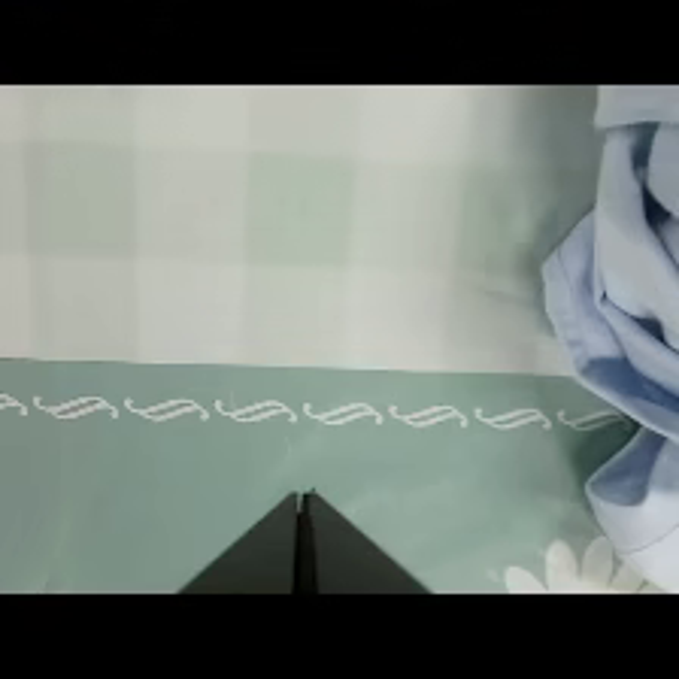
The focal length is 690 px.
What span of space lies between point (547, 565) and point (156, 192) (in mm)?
239

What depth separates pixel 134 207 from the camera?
0.267m

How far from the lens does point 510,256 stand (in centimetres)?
28.4

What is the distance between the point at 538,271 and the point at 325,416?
10.6 cm

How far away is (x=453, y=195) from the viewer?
0.905 feet

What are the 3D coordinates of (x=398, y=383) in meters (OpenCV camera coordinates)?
(0.044, 0.002, 0.294)

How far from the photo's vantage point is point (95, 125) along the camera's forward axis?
0.848 feet

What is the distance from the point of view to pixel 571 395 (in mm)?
301

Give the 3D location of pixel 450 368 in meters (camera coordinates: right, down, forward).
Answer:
(0.066, -0.004, 0.295)

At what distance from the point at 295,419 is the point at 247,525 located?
0.174ft

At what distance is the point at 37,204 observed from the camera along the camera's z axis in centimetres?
26.4

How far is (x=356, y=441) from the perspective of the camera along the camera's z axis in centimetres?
29.9

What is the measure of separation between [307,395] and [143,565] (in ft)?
0.343

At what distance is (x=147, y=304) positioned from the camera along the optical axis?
0.278 meters

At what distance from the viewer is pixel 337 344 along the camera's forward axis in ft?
0.946

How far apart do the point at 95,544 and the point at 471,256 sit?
20.0 cm

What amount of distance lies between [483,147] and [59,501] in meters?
0.226

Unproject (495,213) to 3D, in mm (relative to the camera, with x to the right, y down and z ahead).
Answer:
(81, -66, 279)
